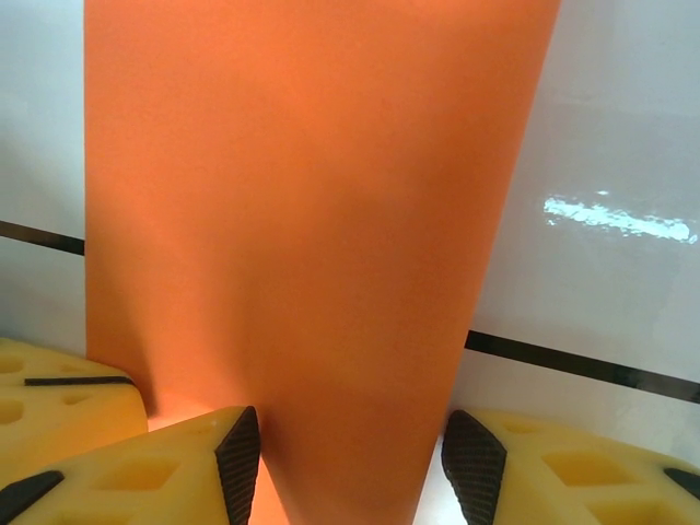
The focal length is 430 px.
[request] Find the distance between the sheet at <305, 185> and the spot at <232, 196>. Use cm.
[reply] Taking depth into account, the sheet at <305, 185> and the spot at <232, 196> are 1.6 cm apart.
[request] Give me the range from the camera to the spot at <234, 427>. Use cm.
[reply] The spot at <234, 427> lies at roughly 7.9 cm from the camera.
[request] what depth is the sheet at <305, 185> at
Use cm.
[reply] The sheet at <305, 185> lies at roughly 8.2 cm from the camera.
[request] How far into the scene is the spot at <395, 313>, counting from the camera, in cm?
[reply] The camera is separated from the spot at <395, 313> by 8.4 cm.
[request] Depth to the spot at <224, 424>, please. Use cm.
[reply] The depth of the spot at <224, 424> is 7.9 cm.
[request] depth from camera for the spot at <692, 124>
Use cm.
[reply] The spot at <692, 124> lies at roughly 6.7 cm from the camera.
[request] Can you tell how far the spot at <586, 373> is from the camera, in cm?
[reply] The estimated depth of the spot at <586, 373> from the camera is 8.0 cm.
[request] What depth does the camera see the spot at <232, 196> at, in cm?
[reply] The camera is separated from the spot at <232, 196> by 8.7 cm.
